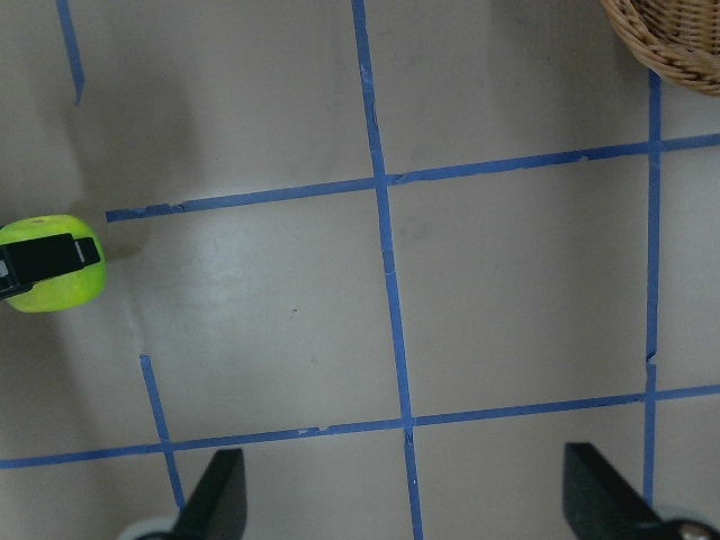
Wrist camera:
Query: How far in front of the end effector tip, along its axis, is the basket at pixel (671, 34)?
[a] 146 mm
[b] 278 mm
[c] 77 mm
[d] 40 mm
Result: [b]
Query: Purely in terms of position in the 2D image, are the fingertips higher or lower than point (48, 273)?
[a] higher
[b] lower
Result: [b]
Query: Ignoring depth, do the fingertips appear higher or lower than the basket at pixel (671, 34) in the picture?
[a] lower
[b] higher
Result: [a]
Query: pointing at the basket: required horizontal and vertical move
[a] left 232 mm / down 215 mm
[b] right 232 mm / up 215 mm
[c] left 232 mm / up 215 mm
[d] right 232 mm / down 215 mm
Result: [b]
